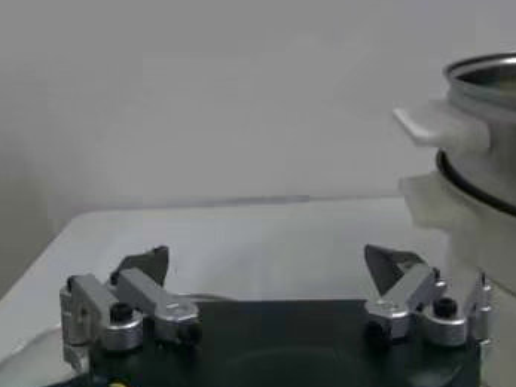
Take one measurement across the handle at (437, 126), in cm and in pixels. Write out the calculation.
Real span ≈ 5.2 cm
Edge pixels: (402, 126), (487, 126)
Apparent span = 487 − 402 = 85 px
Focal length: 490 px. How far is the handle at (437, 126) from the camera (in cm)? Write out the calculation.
Distance from the camera = focal length × real span / apparent span = 490 × 5.2 / 85 = 30.0 cm
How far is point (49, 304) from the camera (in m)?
0.498
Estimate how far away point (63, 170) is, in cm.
71.9
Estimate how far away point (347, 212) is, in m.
0.662
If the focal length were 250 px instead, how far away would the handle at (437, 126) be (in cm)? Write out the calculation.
Distance from the camera = focal length × real span / apparent span = 250 × 5.2 / 85 = 15.3 cm
